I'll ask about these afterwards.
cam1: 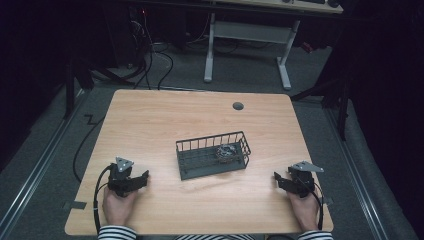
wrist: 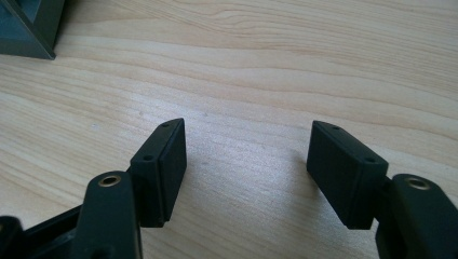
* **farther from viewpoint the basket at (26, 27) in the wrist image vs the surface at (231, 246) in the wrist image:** the basket at (26, 27) in the wrist image
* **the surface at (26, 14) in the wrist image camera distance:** 5.0 inches
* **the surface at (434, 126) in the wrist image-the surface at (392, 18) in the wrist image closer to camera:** the surface at (434, 126) in the wrist image
